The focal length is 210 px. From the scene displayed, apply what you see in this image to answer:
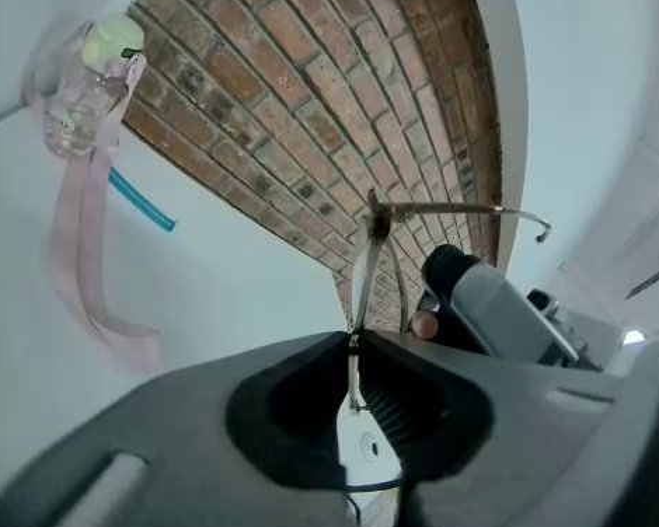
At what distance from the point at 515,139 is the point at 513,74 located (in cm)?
20.0

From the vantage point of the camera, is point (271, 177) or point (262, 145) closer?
point (262, 145)

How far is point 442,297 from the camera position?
0.09 meters

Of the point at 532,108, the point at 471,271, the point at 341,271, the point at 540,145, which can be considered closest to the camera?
the point at 471,271

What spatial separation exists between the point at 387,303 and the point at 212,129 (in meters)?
1.09

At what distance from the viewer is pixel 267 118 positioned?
13.29 inches

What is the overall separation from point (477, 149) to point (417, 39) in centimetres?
39.2

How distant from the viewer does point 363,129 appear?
396 mm

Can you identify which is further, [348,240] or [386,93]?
[348,240]

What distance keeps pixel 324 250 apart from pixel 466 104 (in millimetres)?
585

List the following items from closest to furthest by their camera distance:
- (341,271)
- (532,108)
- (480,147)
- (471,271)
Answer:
(471,271), (532,108), (480,147), (341,271)

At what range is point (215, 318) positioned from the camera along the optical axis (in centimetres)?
30.4

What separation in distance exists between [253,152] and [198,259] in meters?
0.23

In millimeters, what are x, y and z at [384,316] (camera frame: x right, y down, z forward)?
(334, 330, 1271)

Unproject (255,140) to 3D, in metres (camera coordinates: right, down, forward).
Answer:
(-0.151, -0.235, 0.365)

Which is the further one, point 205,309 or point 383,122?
point 383,122

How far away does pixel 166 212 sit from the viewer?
0.985 ft

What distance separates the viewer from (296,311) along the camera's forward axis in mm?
476

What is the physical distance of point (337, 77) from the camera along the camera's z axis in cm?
30.3

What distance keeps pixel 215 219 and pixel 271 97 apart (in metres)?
0.26

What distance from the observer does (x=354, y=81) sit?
314mm

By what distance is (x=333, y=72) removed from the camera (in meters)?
0.29

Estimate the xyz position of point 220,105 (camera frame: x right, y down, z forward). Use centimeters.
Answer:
(-20.4, -27.1, 29.8)
